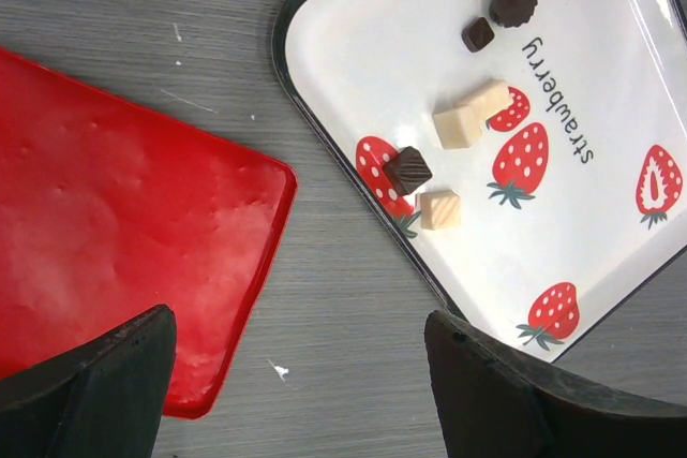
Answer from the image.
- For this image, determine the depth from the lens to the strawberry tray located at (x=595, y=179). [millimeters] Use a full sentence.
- The strawberry tray located at (x=595, y=179) sits 373 millimeters from the camera.
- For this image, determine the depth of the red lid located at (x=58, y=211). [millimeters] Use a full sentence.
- The red lid located at (x=58, y=211) sits 296 millimeters from the camera.
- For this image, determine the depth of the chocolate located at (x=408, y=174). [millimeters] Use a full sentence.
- The chocolate located at (x=408, y=174) sits 323 millimeters from the camera.
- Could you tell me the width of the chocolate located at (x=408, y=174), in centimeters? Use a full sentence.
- From the image, the width of the chocolate located at (x=408, y=174) is estimated at 2.8 centimeters.
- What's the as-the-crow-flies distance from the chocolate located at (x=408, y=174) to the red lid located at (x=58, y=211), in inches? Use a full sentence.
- The distance separating the chocolate located at (x=408, y=174) and the red lid located at (x=58, y=211) is roughly 9.2 inches.
